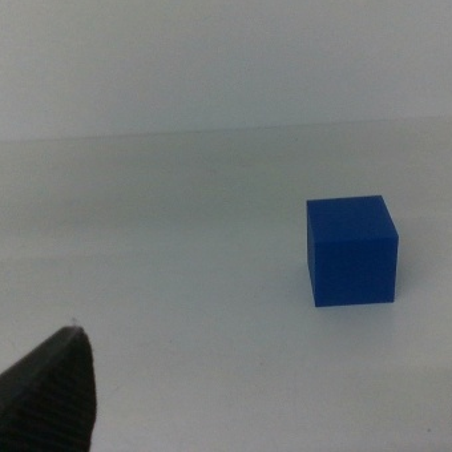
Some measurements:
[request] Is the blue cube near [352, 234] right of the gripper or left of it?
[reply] right
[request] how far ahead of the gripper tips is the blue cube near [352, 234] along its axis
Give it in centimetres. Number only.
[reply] 23.3
